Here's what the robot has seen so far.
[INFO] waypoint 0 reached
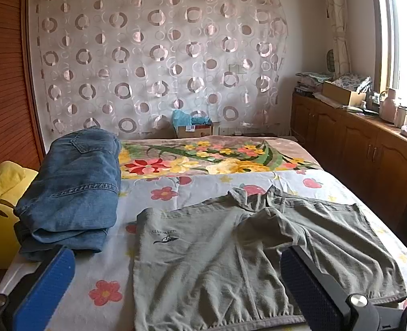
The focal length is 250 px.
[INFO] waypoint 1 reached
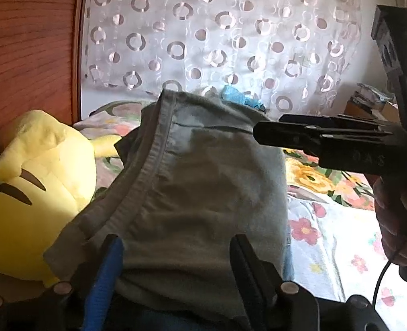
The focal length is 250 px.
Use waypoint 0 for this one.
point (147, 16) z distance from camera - 1.76 metres
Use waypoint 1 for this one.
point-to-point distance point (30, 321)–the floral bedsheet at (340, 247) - 0.35 metres
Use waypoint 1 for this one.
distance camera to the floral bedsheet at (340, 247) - 0.30 metres
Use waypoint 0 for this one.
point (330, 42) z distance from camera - 2.00 metres
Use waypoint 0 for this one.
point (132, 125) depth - 2.13 metres
